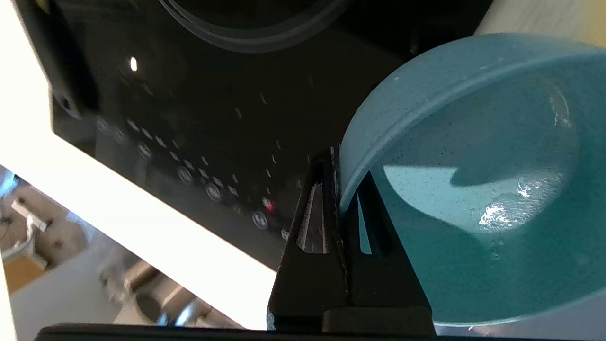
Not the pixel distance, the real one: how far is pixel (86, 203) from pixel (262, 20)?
28.6 cm.
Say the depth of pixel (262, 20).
18.0 cm.
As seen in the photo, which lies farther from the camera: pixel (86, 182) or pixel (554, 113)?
Pixel (86, 182).
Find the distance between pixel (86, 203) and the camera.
33.1 cm.
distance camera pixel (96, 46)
23.6 cm.
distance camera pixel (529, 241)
15.4 cm.
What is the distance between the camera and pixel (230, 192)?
24.3 cm.
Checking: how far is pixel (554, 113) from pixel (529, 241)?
6.3 cm.
